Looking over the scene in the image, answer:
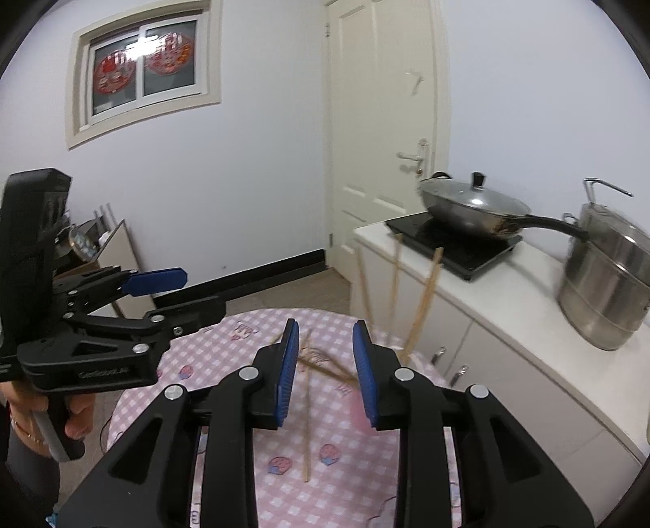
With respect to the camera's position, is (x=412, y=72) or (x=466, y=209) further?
(x=412, y=72)

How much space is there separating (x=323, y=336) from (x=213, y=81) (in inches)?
60.26

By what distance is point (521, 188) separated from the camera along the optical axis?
1.968 feet

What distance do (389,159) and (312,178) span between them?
0.70 meters

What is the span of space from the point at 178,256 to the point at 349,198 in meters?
1.19

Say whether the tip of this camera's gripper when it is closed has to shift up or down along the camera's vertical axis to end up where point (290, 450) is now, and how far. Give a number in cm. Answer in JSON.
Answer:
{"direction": "down", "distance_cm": 20.7}

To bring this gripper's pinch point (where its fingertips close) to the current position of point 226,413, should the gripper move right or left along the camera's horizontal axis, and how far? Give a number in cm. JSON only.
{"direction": "left", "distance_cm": 2.8}

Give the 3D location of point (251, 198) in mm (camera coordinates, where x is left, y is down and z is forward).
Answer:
(474, -439, 1564)

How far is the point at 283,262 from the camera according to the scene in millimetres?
1884

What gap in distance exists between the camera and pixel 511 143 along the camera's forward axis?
575 mm

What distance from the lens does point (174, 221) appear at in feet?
4.52

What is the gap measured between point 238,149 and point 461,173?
4.106 ft

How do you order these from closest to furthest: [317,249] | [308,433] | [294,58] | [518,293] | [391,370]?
1. [391,370]
2. [308,433]
3. [518,293]
4. [294,58]
5. [317,249]

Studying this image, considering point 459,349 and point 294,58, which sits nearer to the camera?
point 459,349

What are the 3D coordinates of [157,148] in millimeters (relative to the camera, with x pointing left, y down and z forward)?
(981, -688, 1129)

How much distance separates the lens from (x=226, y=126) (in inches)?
50.23

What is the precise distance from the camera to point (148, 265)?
1.39m

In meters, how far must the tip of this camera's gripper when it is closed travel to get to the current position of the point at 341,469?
0.25

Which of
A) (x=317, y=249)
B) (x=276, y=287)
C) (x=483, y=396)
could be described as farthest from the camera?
(x=317, y=249)

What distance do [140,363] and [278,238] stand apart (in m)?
1.74

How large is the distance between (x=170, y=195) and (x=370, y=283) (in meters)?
1.32

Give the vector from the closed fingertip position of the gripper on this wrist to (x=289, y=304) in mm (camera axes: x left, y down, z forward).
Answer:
(222, 218, 1484)

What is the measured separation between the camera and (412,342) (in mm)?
276

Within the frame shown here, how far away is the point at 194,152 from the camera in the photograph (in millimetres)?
1257

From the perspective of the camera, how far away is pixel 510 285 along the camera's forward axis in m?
0.45

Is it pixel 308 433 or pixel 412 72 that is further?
pixel 412 72

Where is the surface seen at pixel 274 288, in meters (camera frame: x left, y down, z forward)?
(0.352, 0.169, 1.766)
